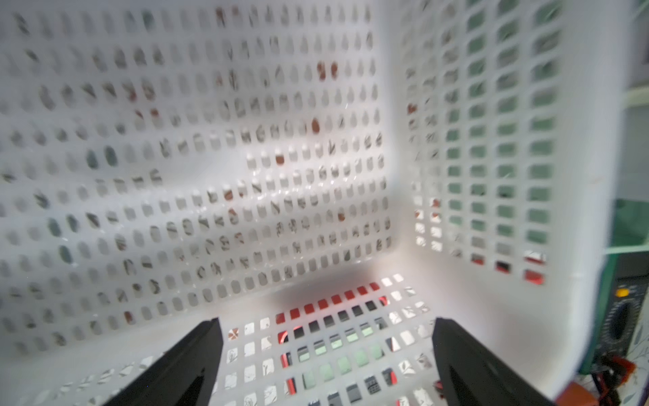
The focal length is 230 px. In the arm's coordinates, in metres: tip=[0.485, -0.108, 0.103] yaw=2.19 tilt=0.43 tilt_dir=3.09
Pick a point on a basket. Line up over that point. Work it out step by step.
Basket: at (325, 174)
Spot straight below the gripper: (294, 258)
Error right in the picture ≈ 0.023 m
Error up in the picture ≈ 0.060 m
Picture right, in the arm's axes = (cos(yaw), sin(yaw)) = (cos(2.19), sin(2.19)) = (-0.580, 0.814)
Picture up, in the arm's axes = (-sin(yaw), cos(yaw)) = (-0.814, -0.580)
Move = error right · picture right + error up · picture up = 0.023 · (-0.580, 0.814) + 0.060 · (-0.814, -0.580) = (-0.062, -0.016) m
Target = tip + move = (0.485, -0.108) + (-0.062, -0.016) = (0.423, -0.124) m
Distance to move = √((-0.062)² + (-0.016)²) = 0.064 m
Lined up to begin with (within 0.02 m)? 0.064 ≥ 0.02, so no
